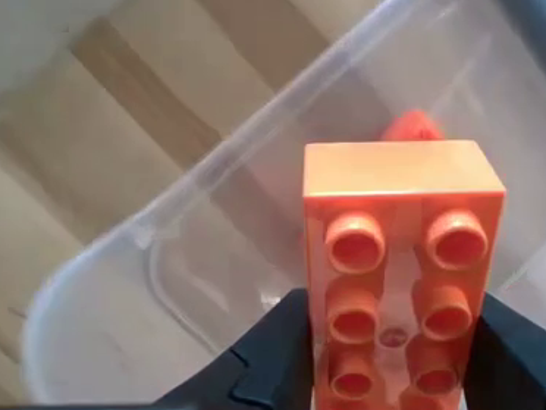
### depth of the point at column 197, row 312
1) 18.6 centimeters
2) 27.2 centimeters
1

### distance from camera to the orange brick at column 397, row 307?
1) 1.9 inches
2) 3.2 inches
2

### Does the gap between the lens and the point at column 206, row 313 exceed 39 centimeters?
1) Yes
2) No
2

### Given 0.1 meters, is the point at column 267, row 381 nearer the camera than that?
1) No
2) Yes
2

